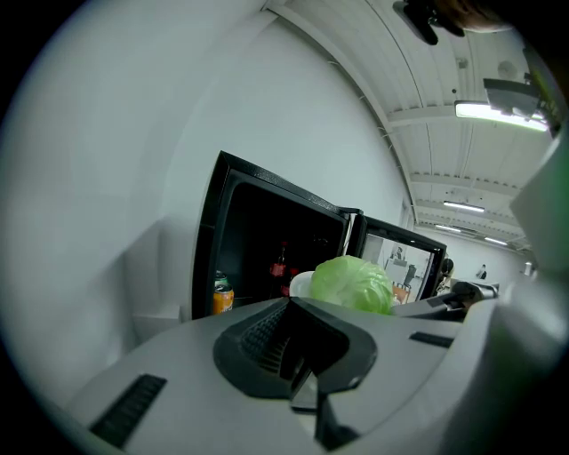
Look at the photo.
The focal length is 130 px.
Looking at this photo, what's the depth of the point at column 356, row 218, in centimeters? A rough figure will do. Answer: That's 34 centimeters.
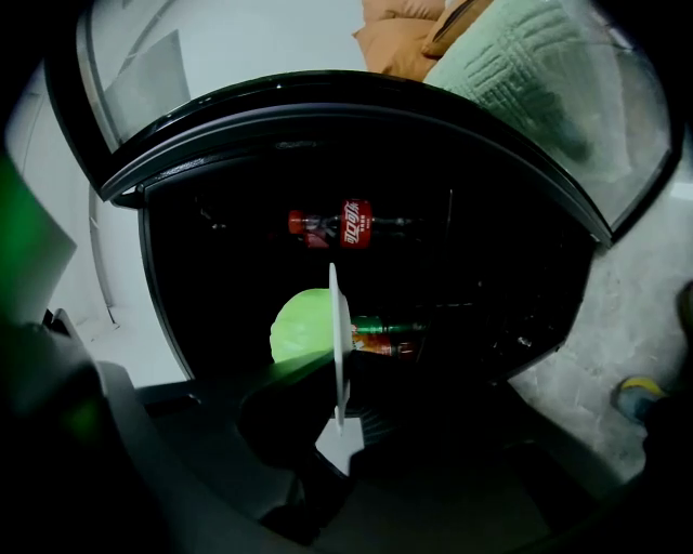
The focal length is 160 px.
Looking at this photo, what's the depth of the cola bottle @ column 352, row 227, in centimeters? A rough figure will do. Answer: That's 16 centimeters.
